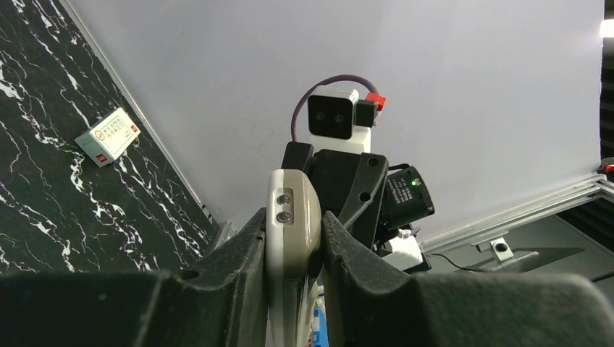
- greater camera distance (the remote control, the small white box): The small white box
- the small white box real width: 6cm
